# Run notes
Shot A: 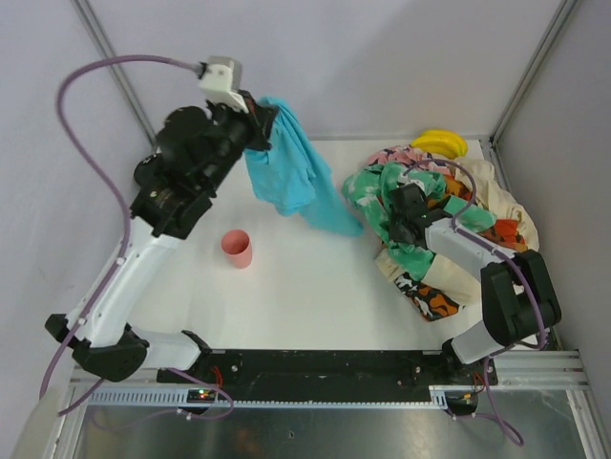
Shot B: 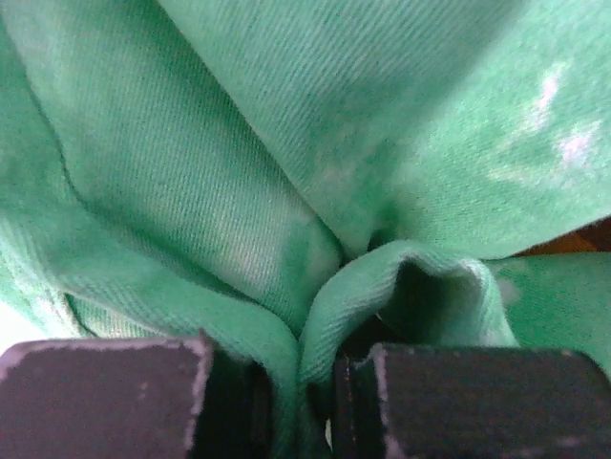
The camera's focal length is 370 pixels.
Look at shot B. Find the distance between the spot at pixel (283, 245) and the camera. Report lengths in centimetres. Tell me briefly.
The camera is 9.8 cm from the spot at pixel (283, 245).

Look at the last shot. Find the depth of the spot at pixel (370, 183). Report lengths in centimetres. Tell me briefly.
The depth is 9.6 cm.

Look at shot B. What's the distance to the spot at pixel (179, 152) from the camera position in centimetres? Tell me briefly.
Estimated at 8.7 cm.

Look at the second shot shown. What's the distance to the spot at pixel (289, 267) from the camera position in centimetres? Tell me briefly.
About 10.0 cm.

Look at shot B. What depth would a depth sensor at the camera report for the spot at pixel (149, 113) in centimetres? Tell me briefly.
It's 8.4 cm away.

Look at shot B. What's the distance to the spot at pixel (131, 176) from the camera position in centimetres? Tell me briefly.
The spot at pixel (131, 176) sits about 8.7 cm away.

